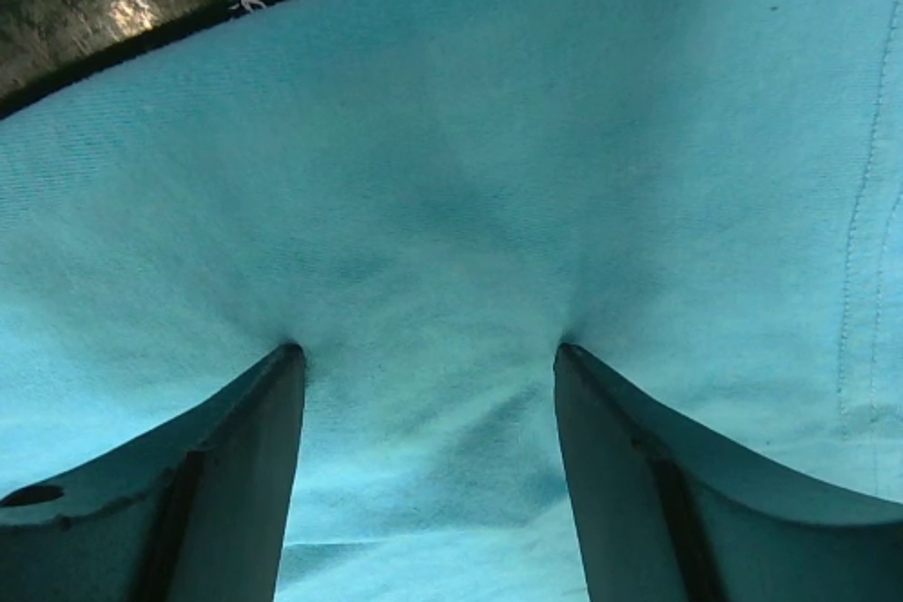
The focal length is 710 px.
[request] Test item: indicate whether the cloth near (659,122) is located left or right of the gripper. Use a full sentence.
[reply] With respect to the fingers, the cloth is located on the right.
[request] How much does the wrist need to advance for the fingertips to be even with the cloth? Use a full sentence.
[reply] Projected onto the approach axis, the distance from the fingertips to the cloth comes to 0.012 m.
